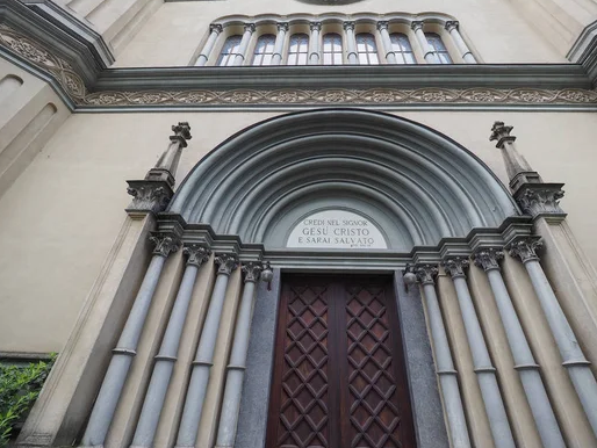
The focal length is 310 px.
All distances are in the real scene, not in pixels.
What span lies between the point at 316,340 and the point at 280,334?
0.57m

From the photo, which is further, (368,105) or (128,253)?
(368,105)

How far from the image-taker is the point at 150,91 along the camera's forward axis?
284 inches

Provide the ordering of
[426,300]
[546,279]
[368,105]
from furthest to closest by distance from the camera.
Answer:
[368,105] > [426,300] > [546,279]

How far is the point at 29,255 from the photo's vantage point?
16.3ft

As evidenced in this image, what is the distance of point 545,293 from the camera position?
367cm

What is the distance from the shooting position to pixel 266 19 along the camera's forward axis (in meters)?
9.48

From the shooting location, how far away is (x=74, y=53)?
680 centimetres

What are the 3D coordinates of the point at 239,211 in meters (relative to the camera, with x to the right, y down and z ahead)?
(-0.98, -0.20, 5.41)

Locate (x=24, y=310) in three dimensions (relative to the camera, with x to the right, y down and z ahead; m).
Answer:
(-3.77, 1.20, 4.54)

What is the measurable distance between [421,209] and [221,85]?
5.03m

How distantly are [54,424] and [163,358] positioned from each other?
1078mm

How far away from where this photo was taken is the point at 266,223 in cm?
557

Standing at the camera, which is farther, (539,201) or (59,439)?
(539,201)

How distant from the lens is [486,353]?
3884 millimetres

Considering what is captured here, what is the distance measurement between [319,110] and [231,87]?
90.4 inches

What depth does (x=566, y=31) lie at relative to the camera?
7138 mm

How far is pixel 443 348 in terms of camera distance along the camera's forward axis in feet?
13.8

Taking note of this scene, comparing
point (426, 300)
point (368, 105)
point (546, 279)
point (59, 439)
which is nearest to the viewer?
point (59, 439)

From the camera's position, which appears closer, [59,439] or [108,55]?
[59,439]

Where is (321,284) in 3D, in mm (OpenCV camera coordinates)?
(405, 1057, 5420)

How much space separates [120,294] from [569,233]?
5.72 meters

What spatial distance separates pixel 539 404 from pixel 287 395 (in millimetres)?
3101
